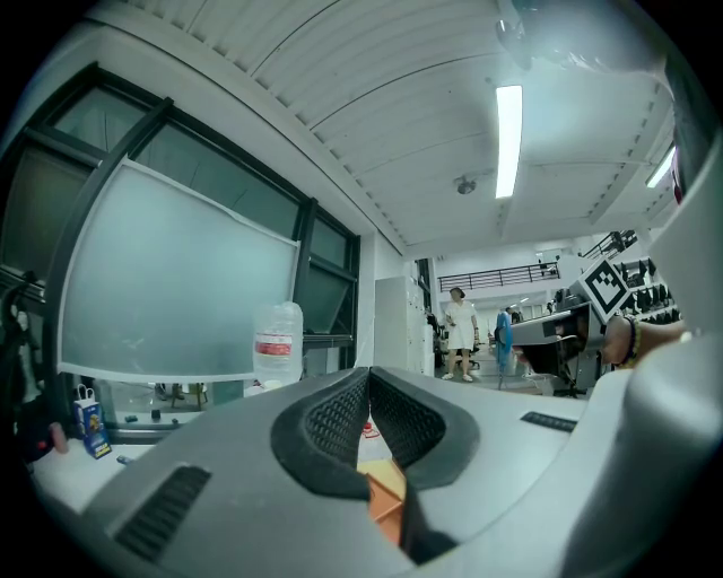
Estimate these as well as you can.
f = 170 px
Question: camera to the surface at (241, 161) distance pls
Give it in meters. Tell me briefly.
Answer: Looks like 1.10 meters.

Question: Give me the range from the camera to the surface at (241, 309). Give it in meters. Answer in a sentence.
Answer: The depth is 1.11 meters.

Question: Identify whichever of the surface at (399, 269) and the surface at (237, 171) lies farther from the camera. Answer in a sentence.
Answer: The more distant is the surface at (399, 269).

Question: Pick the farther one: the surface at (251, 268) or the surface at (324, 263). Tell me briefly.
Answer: The surface at (324, 263).

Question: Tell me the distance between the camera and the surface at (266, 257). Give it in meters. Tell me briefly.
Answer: Approximately 1.32 meters.

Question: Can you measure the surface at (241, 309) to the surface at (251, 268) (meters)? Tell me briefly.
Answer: Estimated: 0.33 meters.

